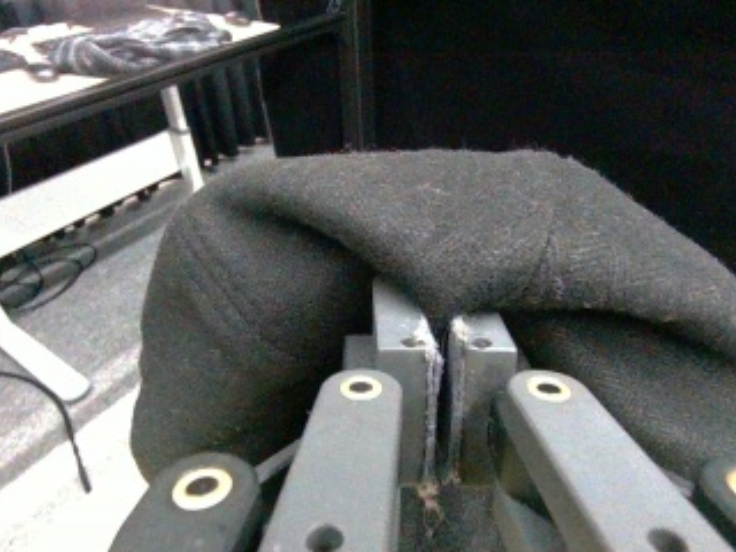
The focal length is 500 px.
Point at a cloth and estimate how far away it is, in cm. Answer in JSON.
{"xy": [157, 40], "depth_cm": 111.1}
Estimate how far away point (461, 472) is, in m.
0.086
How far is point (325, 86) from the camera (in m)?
1.611
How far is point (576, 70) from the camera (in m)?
1.208
